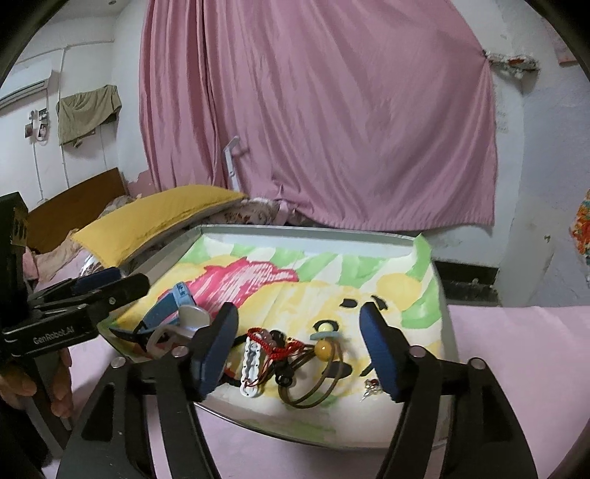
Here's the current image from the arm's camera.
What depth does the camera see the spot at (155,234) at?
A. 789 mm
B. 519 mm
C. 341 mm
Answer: B
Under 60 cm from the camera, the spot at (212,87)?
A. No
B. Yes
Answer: A
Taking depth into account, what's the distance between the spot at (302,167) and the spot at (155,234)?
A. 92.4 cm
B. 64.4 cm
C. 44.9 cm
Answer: A
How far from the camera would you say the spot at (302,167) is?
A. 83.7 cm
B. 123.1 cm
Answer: B
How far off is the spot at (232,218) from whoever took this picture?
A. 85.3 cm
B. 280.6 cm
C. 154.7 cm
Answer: A
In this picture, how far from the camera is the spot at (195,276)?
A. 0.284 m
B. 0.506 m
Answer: A
